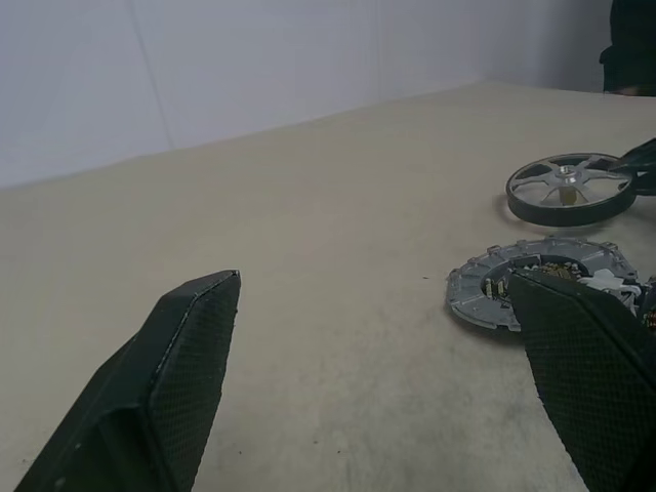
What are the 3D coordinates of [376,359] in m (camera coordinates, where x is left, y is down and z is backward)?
(-0.024, 0.056, -0.203)

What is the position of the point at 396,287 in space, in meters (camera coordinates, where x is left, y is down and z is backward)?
(-0.042, 0.025, -0.253)

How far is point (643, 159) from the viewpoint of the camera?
26.4 centimetres

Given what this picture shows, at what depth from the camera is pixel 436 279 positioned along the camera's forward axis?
255mm

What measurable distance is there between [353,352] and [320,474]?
0.220 feet

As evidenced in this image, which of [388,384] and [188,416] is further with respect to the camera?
[388,384]

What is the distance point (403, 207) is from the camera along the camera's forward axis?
1.157ft

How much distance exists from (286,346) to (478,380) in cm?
9.7

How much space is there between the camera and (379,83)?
789mm

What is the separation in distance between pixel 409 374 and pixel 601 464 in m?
0.125

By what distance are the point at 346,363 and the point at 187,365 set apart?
0.463 ft

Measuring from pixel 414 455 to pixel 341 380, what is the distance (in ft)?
0.160

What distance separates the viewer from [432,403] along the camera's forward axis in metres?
0.175

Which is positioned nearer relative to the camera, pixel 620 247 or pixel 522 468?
pixel 522 468

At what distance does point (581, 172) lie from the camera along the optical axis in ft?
0.952

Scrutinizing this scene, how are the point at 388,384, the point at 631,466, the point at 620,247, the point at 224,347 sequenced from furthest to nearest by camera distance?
the point at 620,247
the point at 388,384
the point at 224,347
the point at 631,466

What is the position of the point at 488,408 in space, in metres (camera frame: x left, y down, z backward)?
(-0.067, 0.068, -0.169)

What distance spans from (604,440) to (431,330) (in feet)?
0.490

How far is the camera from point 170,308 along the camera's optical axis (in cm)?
7.5

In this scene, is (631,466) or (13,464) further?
(13,464)

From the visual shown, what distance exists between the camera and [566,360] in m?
0.079

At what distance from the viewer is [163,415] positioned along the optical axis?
6.2cm

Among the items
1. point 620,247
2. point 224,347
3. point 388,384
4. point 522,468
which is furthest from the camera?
point 620,247
